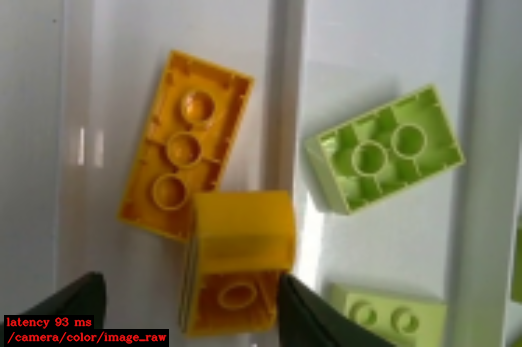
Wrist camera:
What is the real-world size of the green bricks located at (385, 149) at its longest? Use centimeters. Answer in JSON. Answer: {"value_cm": 5.0}
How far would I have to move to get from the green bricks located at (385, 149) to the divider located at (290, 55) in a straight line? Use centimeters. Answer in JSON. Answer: {"value_cm": 5.3}
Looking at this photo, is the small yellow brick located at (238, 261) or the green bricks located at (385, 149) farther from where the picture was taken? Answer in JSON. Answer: {"value": "green bricks"}
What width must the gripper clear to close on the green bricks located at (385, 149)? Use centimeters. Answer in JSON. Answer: {"value_cm": 3.2}
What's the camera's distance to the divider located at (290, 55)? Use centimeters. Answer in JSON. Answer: {"value_cm": 18.7}
